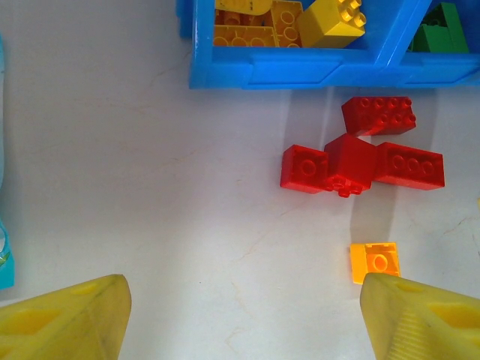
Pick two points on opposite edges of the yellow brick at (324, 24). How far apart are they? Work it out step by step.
Physical span ~ 5.3 cm
Edges: (298, 24), (364, 24)
Span in the image = 364 - 298 = 66 px
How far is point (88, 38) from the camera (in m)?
0.231
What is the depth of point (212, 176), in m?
0.233
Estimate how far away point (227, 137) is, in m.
0.243
